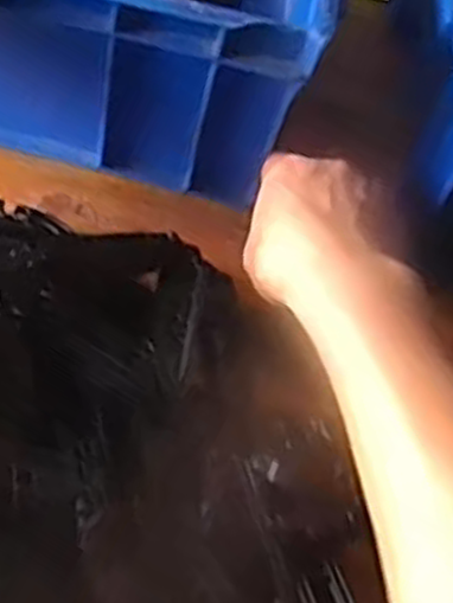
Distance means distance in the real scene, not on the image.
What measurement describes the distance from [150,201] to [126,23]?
0.368 ft

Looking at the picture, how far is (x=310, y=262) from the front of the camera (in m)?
0.354

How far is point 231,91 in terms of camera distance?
419 mm

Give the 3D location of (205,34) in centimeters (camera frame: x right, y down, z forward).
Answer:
(-0.9, -12.0, 39.2)

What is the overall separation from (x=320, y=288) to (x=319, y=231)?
2.9 centimetres

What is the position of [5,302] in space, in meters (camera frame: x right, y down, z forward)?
(-0.102, 0.001, 0.400)

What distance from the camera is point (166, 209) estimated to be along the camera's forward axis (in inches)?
18.69

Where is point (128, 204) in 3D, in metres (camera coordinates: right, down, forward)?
(-0.053, -0.053, 0.478)

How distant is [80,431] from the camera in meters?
0.354

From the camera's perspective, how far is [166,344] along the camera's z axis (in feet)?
1.282

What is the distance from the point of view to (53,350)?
1.244ft

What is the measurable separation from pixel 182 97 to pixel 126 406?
155mm

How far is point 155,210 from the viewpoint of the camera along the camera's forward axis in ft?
1.562

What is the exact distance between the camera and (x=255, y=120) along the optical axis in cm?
43.3

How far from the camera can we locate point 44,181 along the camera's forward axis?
477mm
